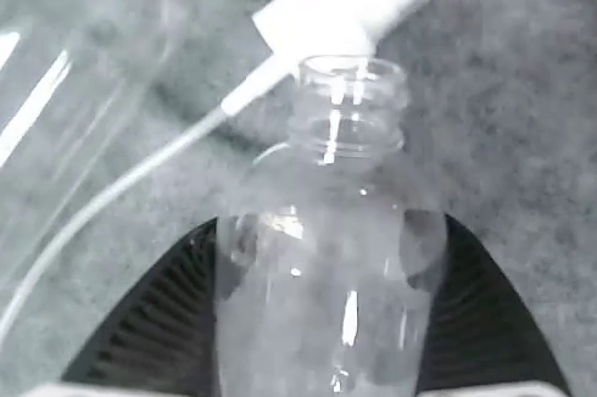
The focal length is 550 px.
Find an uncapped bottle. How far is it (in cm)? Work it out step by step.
Location: (341, 150)
Endpoints: (217, 242), (445, 242)
Size in the image = 445 - 217 = 228 px
Physical size ~ 4.8 cm
Depth = focal length * physical size / size in the image = 550 * 4.8 / 228 = 11.6 cm
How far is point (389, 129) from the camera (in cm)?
11.1
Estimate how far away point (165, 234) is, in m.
0.140
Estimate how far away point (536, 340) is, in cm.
9.2
